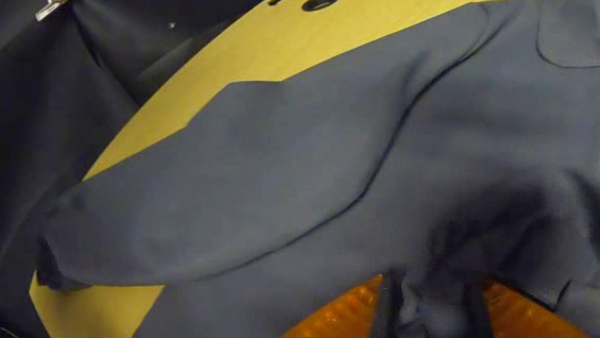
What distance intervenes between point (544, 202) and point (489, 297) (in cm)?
7.0

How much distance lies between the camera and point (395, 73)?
231 mm

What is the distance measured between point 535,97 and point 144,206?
1.012ft

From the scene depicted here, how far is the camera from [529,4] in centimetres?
23.2

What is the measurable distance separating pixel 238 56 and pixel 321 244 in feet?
0.984

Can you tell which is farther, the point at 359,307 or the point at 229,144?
the point at 229,144

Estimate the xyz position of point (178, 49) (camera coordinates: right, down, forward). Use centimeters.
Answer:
(-25.5, -24.6, 60.6)

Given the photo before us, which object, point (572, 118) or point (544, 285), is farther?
point (572, 118)

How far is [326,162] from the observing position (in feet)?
0.689

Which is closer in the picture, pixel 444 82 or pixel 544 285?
pixel 544 285

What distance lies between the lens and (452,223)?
0.530ft

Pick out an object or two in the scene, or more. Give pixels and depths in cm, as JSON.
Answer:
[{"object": "grey collared shirt", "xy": [543, 137], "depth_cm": 16.5}]

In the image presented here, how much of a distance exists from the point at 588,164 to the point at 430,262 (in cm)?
11.1

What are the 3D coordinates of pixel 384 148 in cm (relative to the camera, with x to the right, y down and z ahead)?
(5.2, -1.4, 20.4)

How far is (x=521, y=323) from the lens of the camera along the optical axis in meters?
0.082

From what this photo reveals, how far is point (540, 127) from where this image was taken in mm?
170

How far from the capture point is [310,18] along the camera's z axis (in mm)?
386

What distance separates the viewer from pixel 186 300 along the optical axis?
0.200 m
